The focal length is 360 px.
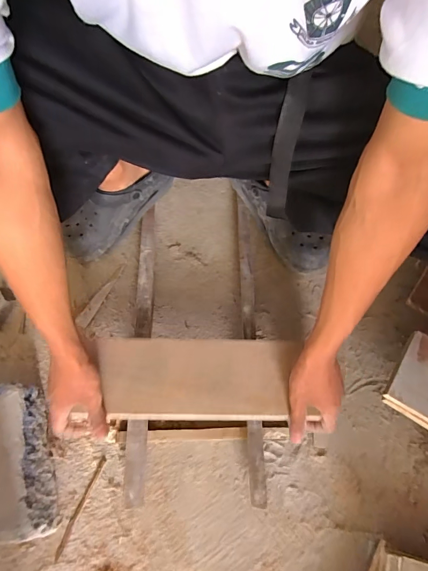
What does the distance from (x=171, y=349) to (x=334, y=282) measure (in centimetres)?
26.6

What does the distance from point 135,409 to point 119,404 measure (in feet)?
0.08

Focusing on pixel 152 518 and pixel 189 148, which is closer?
pixel 189 148

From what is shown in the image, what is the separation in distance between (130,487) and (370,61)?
1.879 ft

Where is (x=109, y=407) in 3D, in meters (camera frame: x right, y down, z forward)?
(-0.146, 0.169, 0.508)

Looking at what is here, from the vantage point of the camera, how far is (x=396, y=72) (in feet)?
0.81

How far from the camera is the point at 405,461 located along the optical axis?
1.780 ft

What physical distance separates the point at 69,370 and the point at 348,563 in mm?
457

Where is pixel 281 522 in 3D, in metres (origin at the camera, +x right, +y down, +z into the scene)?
(0.096, 0.338, 0.519)

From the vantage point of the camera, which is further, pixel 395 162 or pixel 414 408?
pixel 414 408

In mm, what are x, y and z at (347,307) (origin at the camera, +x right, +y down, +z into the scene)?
(150, 24, 410)

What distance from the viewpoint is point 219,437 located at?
0.56 metres

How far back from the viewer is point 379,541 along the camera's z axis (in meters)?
0.50

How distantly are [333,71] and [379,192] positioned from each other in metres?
0.14

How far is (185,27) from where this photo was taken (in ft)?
0.89

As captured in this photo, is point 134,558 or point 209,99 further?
point 134,558

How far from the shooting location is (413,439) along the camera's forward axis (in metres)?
0.55

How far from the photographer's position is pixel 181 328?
24.91 inches

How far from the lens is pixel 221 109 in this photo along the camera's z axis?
40.1 cm

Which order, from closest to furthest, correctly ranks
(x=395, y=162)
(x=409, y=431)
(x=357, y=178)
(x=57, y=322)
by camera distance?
(x=395, y=162), (x=357, y=178), (x=57, y=322), (x=409, y=431)

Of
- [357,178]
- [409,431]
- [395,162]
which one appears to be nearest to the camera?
[395,162]

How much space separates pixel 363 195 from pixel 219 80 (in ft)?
0.61

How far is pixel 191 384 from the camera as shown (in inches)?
20.73
